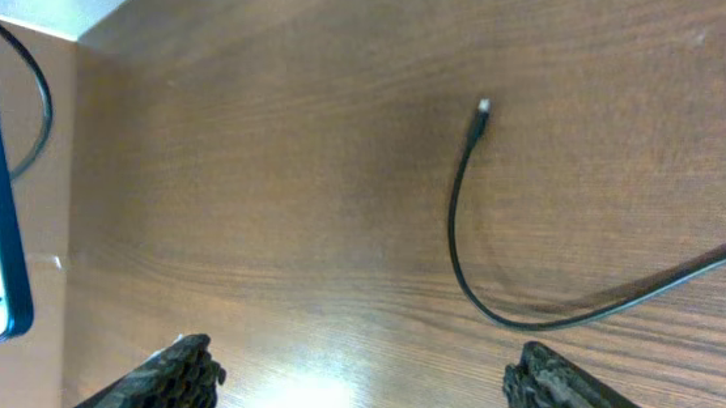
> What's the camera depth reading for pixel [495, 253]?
27.0 centimetres
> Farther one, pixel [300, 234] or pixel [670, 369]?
Pixel [300, 234]
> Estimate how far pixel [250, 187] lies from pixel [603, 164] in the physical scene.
32.4 centimetres
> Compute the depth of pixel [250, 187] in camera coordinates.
44.0 centimetres
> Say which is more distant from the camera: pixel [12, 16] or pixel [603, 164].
Pixel [12, 16]
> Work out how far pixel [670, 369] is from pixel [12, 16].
100.8 centimetres
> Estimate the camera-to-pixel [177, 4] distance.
56.9 centimetres
